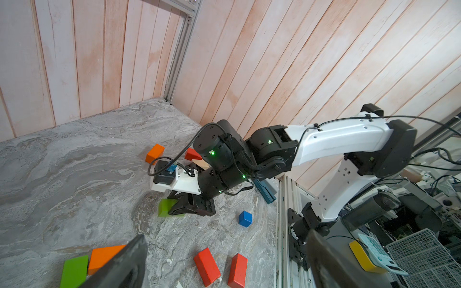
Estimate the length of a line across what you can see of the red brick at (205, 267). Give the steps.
Actual size ≈ 3.9 cm
Endpoints: (198, 271), (215, 263)
Size in pixels = √((215 - 198)² + (271 - 263)²) = 19 px
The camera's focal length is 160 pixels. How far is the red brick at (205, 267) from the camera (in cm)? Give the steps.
Depth = focal length · actual size / size in pixels = 160 · 3.9 / 19 = 32.8 cm
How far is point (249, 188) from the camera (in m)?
0.589
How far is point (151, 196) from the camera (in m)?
0.422
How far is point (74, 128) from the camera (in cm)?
45.2
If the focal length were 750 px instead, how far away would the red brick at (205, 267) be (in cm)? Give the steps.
Depth = focal length · actual size / size in pixels = 750 · 3.9 / 19 = 153.9 cm
